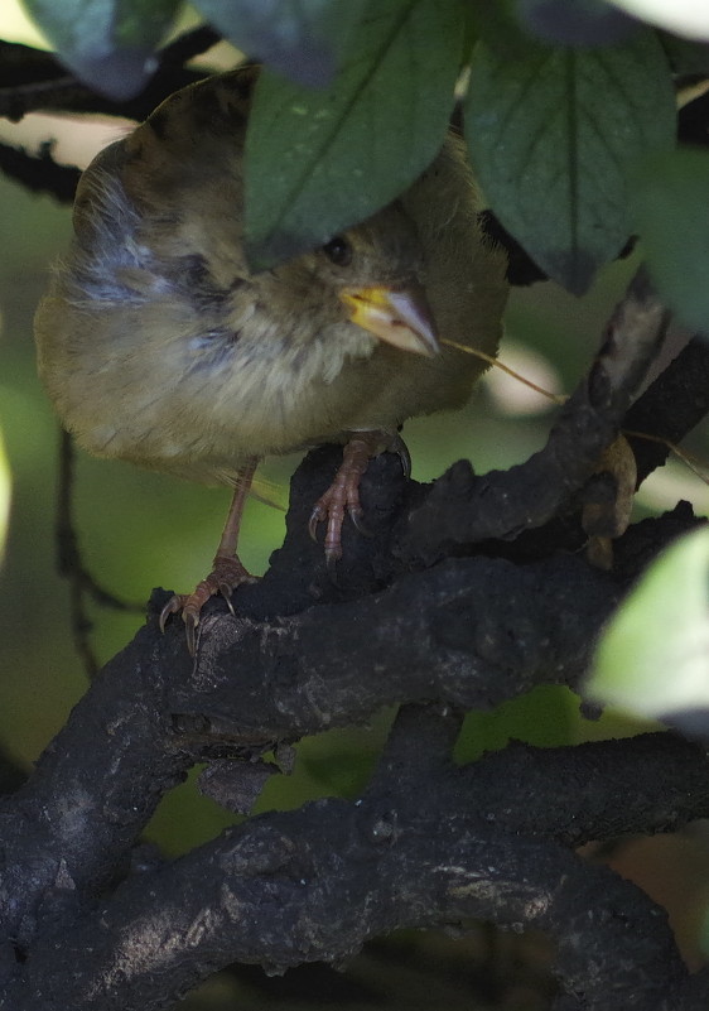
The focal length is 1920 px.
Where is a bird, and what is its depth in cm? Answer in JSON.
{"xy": [246, 328], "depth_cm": 31.4}
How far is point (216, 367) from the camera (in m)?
0.316
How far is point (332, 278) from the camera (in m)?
0.309
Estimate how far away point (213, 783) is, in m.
0.313
